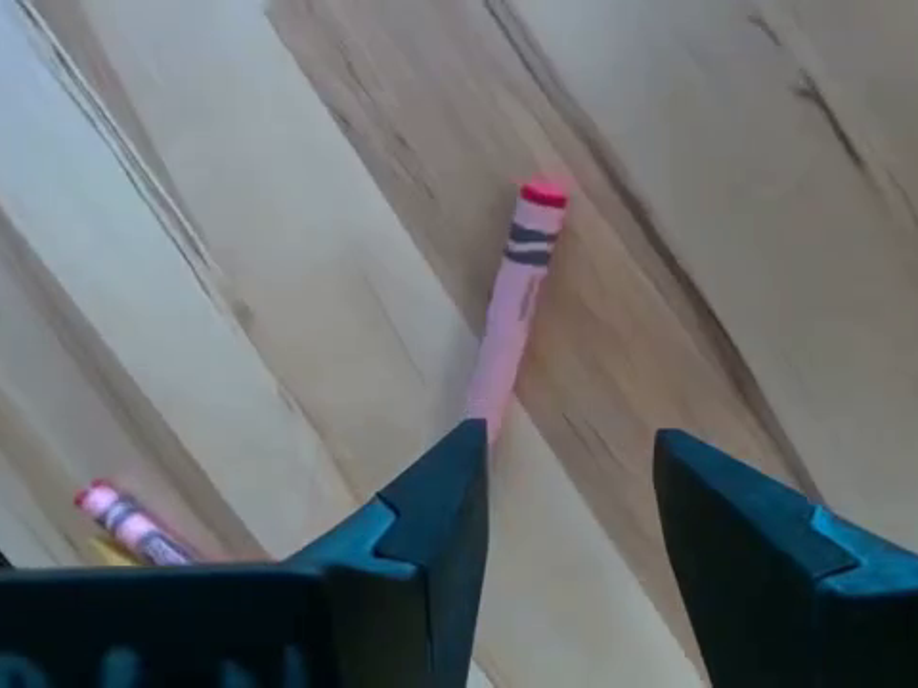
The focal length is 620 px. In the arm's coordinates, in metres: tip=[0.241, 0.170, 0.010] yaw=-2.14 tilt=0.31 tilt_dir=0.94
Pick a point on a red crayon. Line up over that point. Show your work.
Red crayon: at (513, 306)
Where the gripper would land: (609, 406)
Error right in the picture ~ -0.019 m
Error up in the picture ~ 0.021 m
Picture right, in the arm's axes = (cos(yaw), sin(yaw)) = (cos(-2.14), sin(-2.14)) = (-0.539, -0.842)
Picture up, in the arm's axes = (-sin(yaw), cos(yaw)) = (0.842, -0.539)
Move = error right * picture right + error up * picture up = -0.019 * (-0.539, -0.842) + 0.021 * (0.842, -0.539) = (0.028, 0.005) m
Target = tip + move = (0.241, 0.170) + (0.028, 0.005) = (0.269, 0.175) m
Distance to move = sqrt(0.028**2 + 0.005**2) = 0.028 m
Lined up before the move (within 0.02 m)? 0.028 >= 0.02, so no
